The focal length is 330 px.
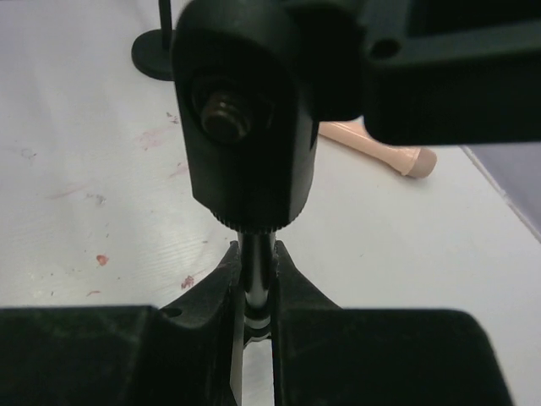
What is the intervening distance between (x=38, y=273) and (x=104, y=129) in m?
0.20

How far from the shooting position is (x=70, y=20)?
0.53 meters

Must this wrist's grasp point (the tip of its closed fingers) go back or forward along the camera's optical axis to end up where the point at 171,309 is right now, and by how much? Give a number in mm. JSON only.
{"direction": "back", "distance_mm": 74}

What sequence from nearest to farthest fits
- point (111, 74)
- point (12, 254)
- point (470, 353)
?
point (470, 353) → point (12, 254) → point (111, 74)

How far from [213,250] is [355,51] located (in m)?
0.33

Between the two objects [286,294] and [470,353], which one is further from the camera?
[286,294]

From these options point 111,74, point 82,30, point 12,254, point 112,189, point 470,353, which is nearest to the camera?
point 470,353

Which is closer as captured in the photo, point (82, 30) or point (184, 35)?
point (184, 35)

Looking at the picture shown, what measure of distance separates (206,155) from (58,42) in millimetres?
567

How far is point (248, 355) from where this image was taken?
0.32m

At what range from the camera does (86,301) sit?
32.0 cm

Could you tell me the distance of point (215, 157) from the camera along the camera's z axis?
80 mm

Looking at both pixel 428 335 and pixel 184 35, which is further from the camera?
pixel 184 35

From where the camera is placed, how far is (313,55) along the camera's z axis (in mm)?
68

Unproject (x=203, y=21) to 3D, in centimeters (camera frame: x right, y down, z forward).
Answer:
(-1.3, -3.4, 6.2)

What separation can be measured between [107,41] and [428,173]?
52.4 cm

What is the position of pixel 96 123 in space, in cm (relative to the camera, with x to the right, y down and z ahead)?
(-23.1, -10.7, 43.2)

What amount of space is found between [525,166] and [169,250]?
50.8cm

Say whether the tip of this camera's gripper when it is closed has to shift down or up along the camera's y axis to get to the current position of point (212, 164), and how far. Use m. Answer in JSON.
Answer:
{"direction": "up", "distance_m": 0.030}

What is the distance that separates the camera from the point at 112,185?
0.39 meters

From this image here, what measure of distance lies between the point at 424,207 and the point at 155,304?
36.5 centimetres

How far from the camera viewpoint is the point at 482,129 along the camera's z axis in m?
0.06

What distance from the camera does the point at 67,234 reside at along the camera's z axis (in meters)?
0.35

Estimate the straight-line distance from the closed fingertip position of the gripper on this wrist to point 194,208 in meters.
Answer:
0.26

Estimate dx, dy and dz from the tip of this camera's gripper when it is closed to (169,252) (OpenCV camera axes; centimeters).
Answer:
(-10.6, 3.2, 21.2)

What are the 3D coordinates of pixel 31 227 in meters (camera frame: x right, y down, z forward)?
(-0.255, 0.024, 0.347)

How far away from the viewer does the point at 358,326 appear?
1.28 inches
